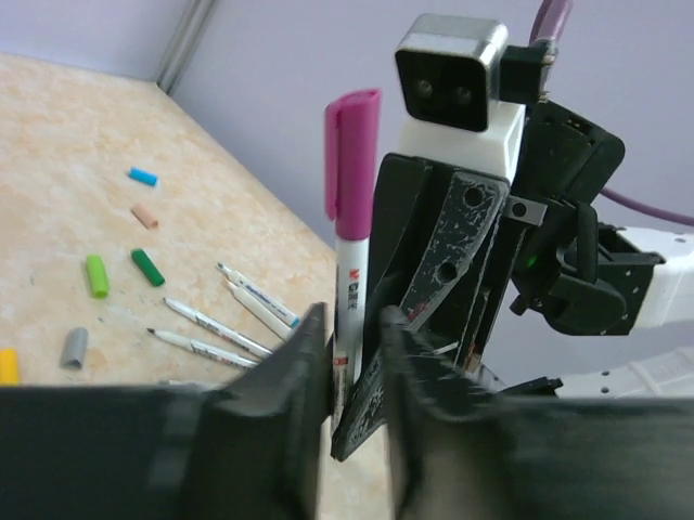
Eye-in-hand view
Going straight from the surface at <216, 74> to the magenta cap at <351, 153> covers 76.7 cm.
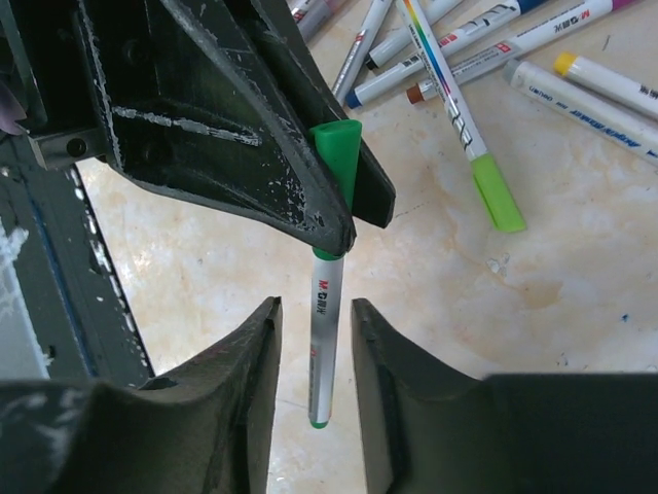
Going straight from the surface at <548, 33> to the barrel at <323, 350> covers 18.6 cm.
